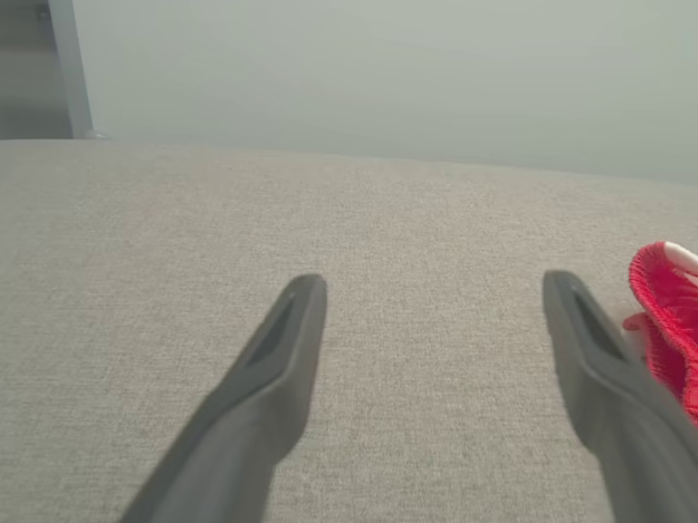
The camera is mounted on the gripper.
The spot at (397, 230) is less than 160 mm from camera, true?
no
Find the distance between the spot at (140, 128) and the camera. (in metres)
The depth is 0.795 m.
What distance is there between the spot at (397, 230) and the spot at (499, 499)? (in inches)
My estimate is 7.5 in.
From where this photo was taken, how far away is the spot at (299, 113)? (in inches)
It's roughly 30.2 in from the lens.
